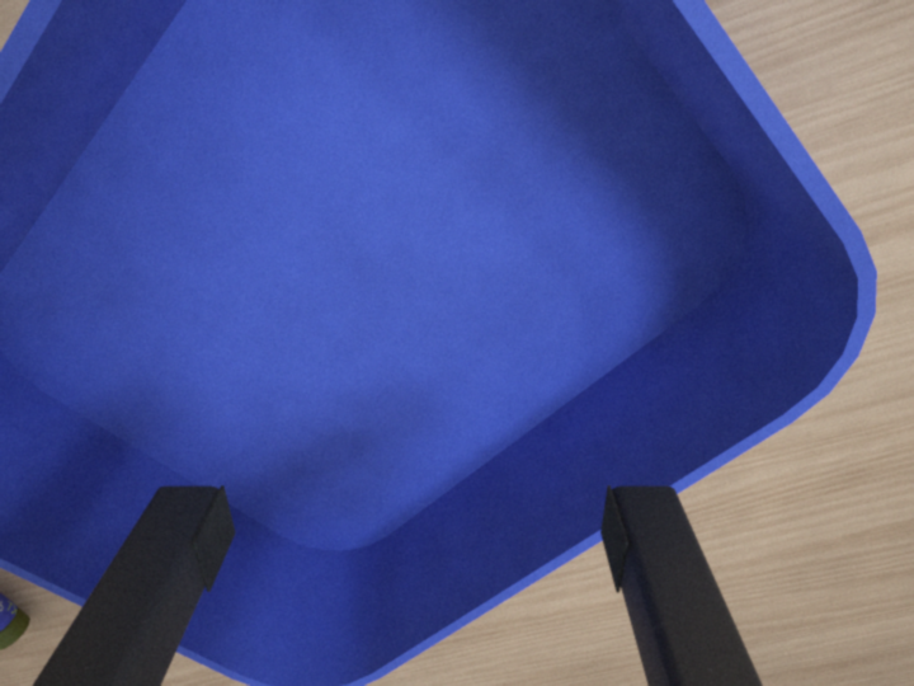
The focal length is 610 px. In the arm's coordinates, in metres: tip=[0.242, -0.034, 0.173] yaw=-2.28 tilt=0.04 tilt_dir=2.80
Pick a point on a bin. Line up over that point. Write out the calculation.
Bin: pixel (392, 297)
Going straight down, the gripper lands at: (430, 301)
Gap right in the image ≈ -0.013 m
Gap up in the image ≈ 0.001 m
Image right, in the arm's axes = (cos(yaw), sin(yaw)) = (cos(-2.28), sin(-2.28)) = (-0.651, -0.759)
Image up, in the arm's axes = (-sin(yaw), cos(yaw)) = (0.759, -0.651)
Move = gap right × image right + gap up × image up = -0.013 × (-0.651, -0.759) + 0.001 × (0.759, -0.651) = (0.009, 0.009) m
New position = tip + move = (0.242, -0.034) + (0.009, 0.009) = (0.251, -0.025) m
Length of the move = √(0.009² + 0.009²) = 0.013 m
Lined up to begin with (within 0.02 m)? 0.013 < 0.02, so yes
